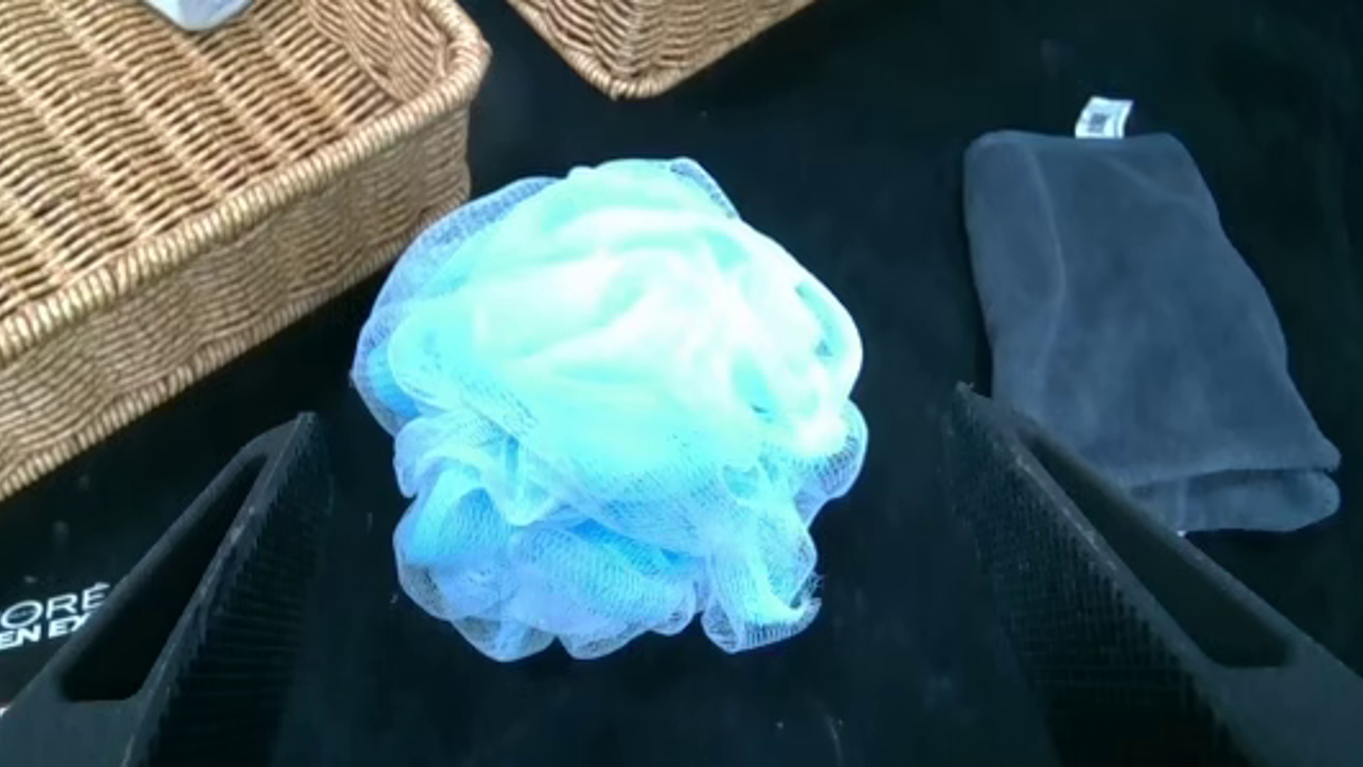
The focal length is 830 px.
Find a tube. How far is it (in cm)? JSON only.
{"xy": [32, 629], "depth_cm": 23.6}
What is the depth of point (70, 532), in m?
0.255
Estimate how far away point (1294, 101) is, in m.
0.413
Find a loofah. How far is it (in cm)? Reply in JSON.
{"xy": [622, 409], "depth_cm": 19.1}
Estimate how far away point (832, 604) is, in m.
0.280
